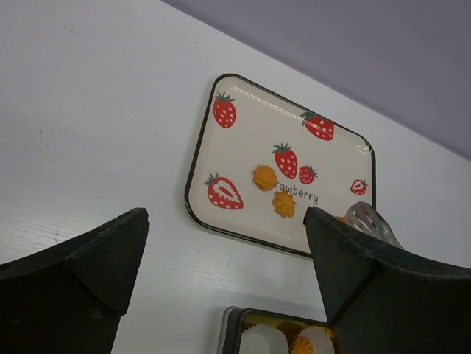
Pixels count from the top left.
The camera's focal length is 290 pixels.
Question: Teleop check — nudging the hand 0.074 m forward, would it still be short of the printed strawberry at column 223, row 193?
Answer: Yes.

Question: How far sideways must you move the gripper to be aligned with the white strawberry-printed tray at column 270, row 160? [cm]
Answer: 6.1 cm to the right.

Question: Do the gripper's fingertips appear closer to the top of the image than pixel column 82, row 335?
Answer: Yes.

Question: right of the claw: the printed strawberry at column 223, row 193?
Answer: No.

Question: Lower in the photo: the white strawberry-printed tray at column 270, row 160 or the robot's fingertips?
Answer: The robot's fingertips.

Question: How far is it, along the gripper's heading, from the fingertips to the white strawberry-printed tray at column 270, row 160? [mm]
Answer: 244 mm.

